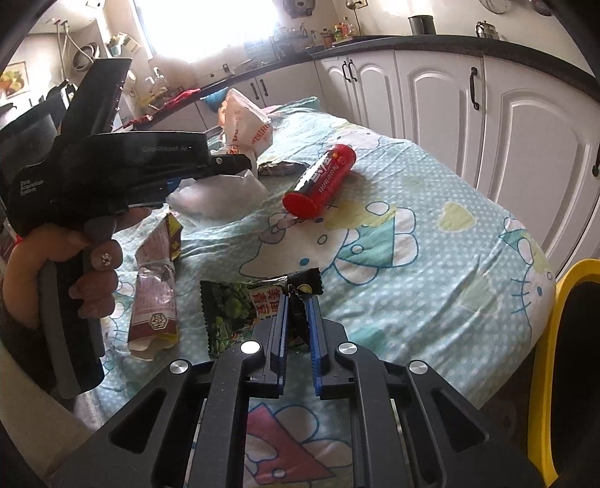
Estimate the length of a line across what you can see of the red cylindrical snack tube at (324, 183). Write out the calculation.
Real size ≈ 3.3 cm
Opposite edges: (307, 168), (334, 193)
Size in pixels = √((334 − 307)² + (193 − 168)²) = 37 px
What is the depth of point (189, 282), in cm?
17.3
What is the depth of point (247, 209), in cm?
17.3
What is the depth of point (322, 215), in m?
0.19
